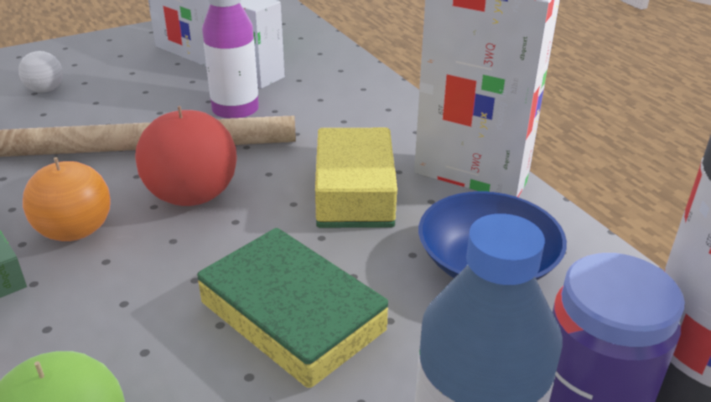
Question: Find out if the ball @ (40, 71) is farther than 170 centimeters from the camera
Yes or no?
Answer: no

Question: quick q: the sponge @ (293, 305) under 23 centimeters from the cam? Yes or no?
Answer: no

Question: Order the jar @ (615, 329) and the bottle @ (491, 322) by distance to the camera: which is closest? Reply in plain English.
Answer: The bottle, by the look of it.

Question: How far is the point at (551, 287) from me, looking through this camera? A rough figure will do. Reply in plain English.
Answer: Looks like 53 centimeters.

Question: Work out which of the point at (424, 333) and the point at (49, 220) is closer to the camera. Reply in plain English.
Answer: The point at (424, 333), it seems.

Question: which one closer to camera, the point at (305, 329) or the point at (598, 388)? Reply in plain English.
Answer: The point at (598, 388) is closest.

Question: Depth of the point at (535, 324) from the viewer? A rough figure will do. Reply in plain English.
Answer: Close to 30 centimeters.

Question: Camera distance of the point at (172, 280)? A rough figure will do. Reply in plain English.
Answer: Maybe 53 centimeters.

